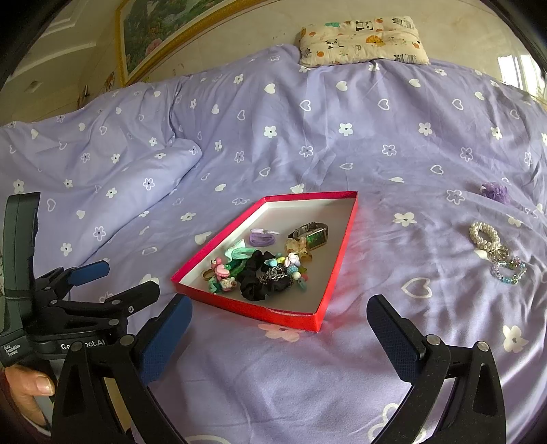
<question>Looking from the camera, how much further away is the watch seen at x=313, y=235 than point x=384, y=305?</question>
<answer>approx. 20.3 centimetres</answer>
<question>How far is point x=163, y=218 from me, looking through this camera?</question>
<answer>approx. 53.1 centimetres</answer>
<question>Need depth of the shallow red box seen at x=337, y=259 from the camera.</question>
<answer>approx. 21.9 centimetres</answer>
<question>Need the farther of point x=115, y=264 and the black scrunchie seen at x=253, y=277 from the camera.</question>
<answer>point x=115, y=264</answer>
<question>Tell me how far into the scene point x=108, y=195 sits, measured from the camera.</question>
<answer>approx. 51.4 centimetres</answer>
<question>Find the distance between point x=312, y=68 and the camera.</question>
<answer>approx. 52.0 centimetres</answer>
